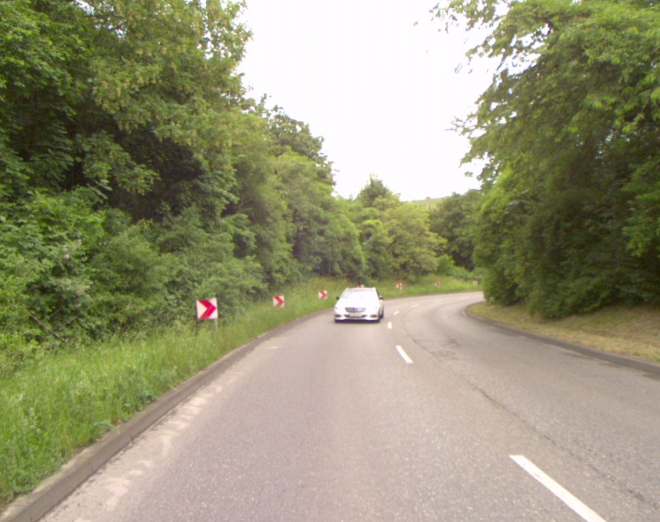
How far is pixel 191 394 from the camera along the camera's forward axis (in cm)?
791

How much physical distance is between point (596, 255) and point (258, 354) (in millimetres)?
10523

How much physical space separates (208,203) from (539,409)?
1275cm

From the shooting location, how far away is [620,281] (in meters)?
15.3

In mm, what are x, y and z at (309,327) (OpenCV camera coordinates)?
(-851, 2614, 21163)

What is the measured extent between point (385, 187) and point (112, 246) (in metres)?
53.2

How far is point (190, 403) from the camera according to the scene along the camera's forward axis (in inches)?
307

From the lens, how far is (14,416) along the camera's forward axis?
4649 millimetres

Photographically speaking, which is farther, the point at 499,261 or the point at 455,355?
the point at 499,261

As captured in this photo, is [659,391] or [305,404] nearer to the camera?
[305,404]

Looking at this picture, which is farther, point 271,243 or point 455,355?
point 271,243

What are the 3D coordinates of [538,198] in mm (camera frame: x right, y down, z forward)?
(6616, -1949, 18058)

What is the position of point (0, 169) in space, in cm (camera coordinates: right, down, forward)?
(-610, -167, 981)

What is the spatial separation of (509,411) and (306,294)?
27044 millimetres

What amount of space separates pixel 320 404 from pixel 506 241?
1916 cm

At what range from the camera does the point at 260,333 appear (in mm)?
15678

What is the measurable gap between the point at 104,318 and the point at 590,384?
904cm

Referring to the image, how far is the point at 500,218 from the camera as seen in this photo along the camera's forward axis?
1987 cm

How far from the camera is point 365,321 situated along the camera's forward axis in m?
23.7

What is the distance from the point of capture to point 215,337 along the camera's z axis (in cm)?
1150

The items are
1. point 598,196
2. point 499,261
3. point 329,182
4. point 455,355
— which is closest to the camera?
point 455,355

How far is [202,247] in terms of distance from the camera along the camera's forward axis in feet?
54.8

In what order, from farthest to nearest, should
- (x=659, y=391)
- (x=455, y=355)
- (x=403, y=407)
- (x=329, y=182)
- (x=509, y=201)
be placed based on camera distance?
(x=329, y=182), (x=509, y=201), (x=455, y=355), (x=659, y=391), (x=403, y=407)
